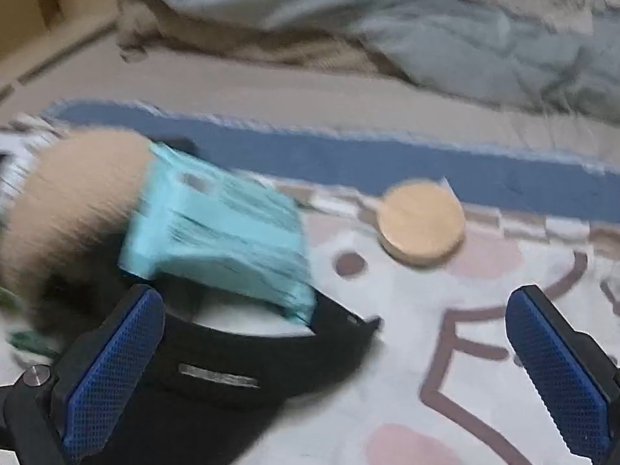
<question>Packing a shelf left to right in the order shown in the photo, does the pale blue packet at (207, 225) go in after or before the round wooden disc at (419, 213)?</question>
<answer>before</answer>
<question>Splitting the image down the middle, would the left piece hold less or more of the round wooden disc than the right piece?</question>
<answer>less</answer>
